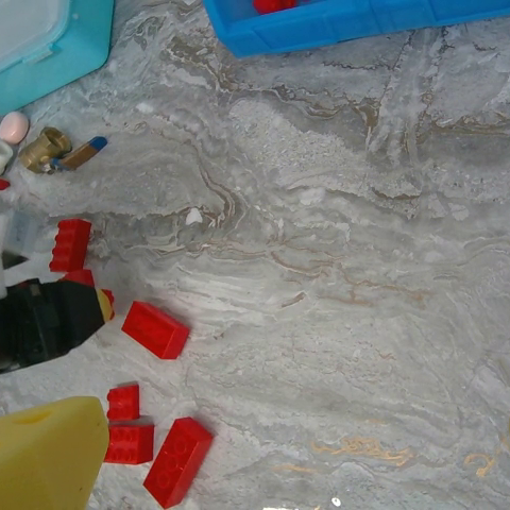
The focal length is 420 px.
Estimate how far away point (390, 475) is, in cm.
28.6
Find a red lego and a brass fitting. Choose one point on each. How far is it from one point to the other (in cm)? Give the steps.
Red lego: pixel (186, 446), depth ~ 33.9 cm
Brass fitting: pixel (53, 143), depth ~ 53.5 cm
Gap in the image plane ~ 38.0 cm
Depth gap = 53.5 - 33.9 = 19.6 cm
Distance = sqrt(gap in the image plane**2 + depth gap**2) = sqrt(38.0**2 + 19.6**2) = 42.8 cm
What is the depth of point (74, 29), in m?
0.509
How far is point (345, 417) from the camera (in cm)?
30.9
